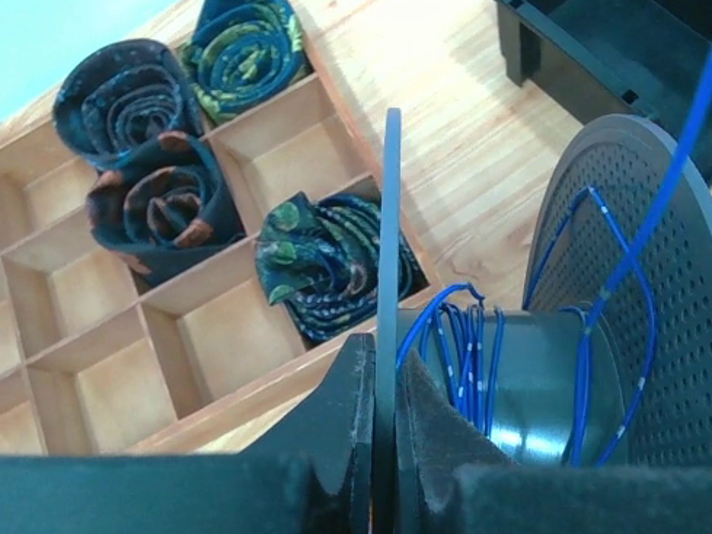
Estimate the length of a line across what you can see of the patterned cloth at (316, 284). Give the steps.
True size: about 8.1 cm
Endpoints: (315, 341), (319, 202)
Size in the image = sqrt((319 - 315)^2 + (341 - 202)^2) = 139 px
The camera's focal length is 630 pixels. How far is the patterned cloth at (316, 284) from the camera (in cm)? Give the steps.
Depth = focal length * true size / size in the image = 630 * 8.1 / 139 = 36.7 cm
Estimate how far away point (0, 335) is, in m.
0.459
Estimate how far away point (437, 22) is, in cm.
46.3
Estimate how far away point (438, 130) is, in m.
0.437
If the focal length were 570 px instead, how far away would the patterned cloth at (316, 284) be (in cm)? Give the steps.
Depth = focal length * true size / size in the image = 570 * 8.1 / 139 = 33.2 cm
